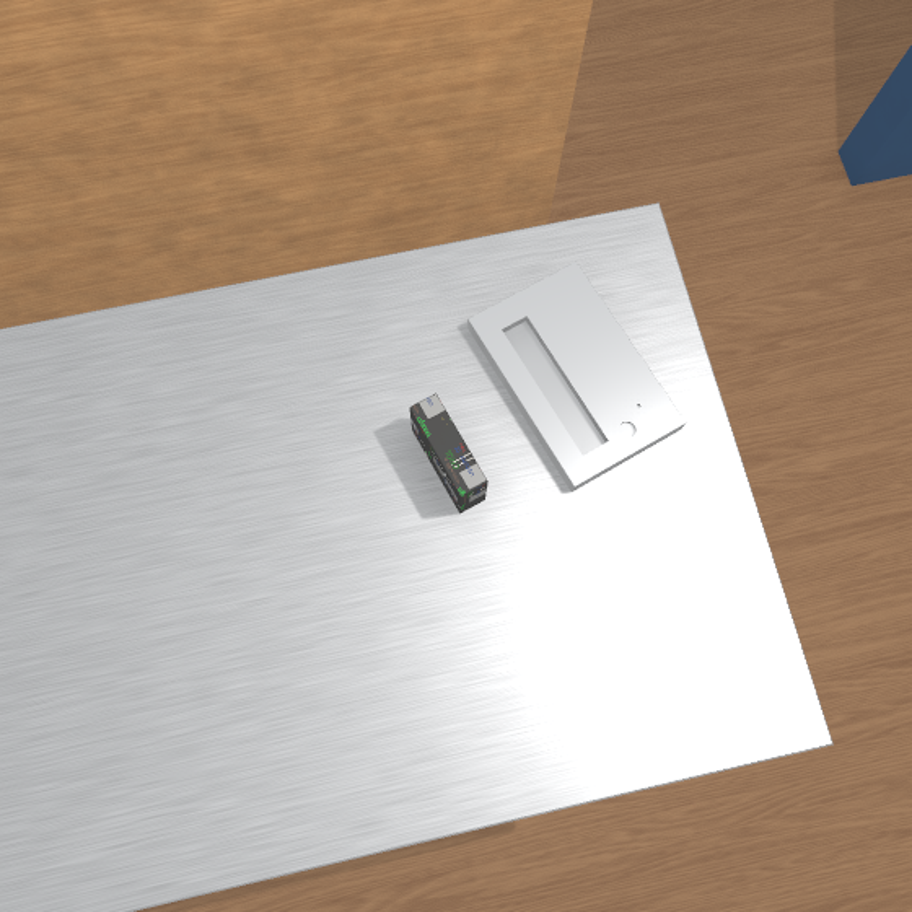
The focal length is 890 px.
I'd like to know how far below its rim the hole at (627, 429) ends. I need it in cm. around 0.4 centimetres
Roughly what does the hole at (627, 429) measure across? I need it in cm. around 1.8 centimetres
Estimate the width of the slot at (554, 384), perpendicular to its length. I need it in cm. around 3.2 centimetres
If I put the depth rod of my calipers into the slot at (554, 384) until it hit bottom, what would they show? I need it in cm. around 1.3 centimetres
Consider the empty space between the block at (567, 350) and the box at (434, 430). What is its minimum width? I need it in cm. around 8.1 centimetres
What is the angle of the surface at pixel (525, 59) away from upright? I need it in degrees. around 0 deg
